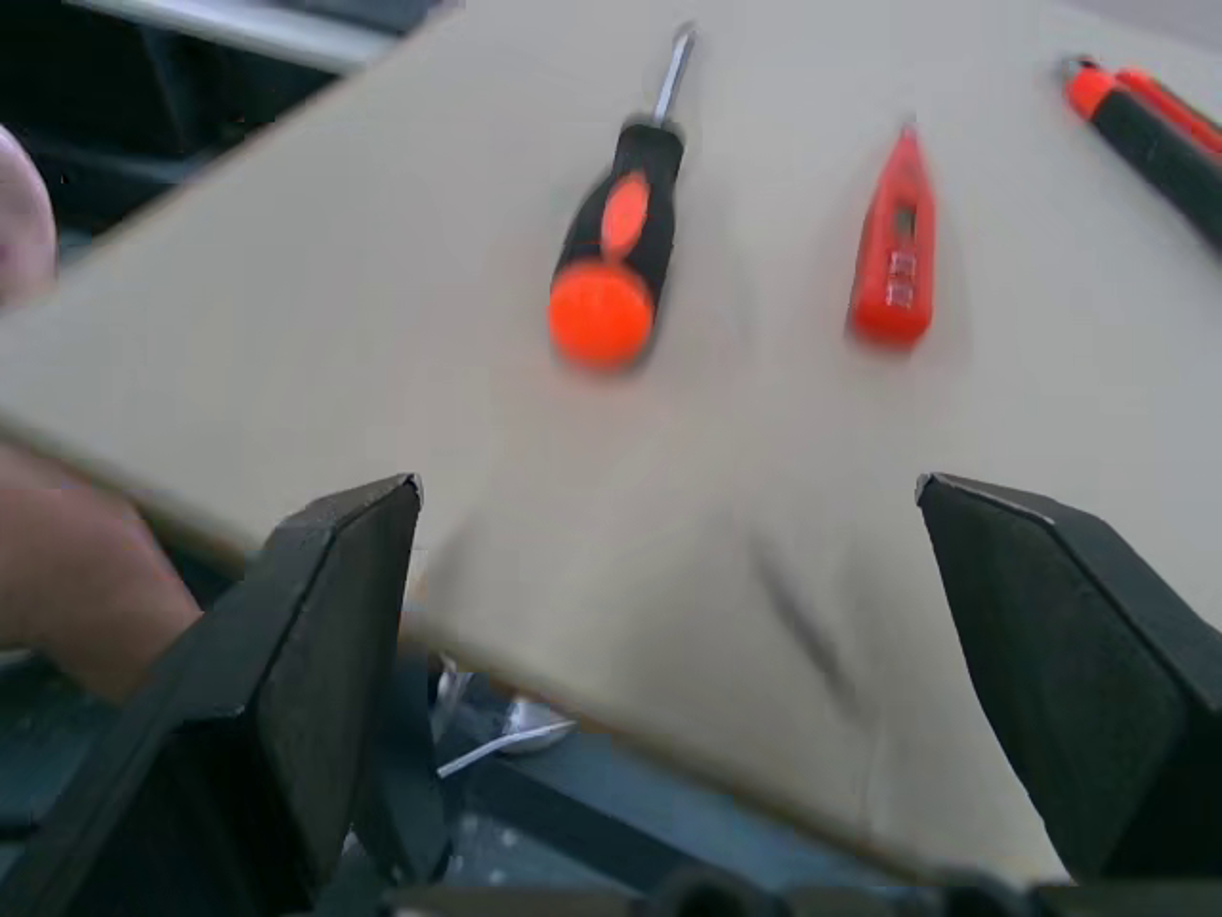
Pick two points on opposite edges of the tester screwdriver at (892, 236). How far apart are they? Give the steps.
Physical span ≈ 1.8 cm
Edge pixels: (862, 235), (934, 238)
Span in pixels = √((934 − 862)² + (238 − 235)²) = 72 px
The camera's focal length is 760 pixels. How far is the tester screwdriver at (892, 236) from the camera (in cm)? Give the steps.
Distance = focal length × physical span / span in pixels = 760 × 1.8 / 72 = 19.0 cm
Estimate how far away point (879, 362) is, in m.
0.178
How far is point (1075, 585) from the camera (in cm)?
7.1
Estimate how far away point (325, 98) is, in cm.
22.5
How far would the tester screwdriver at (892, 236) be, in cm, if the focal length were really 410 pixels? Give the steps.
Distance = focal length × physical span / span in pixels = 410 × 1.8 / 72 = 10.2 cm
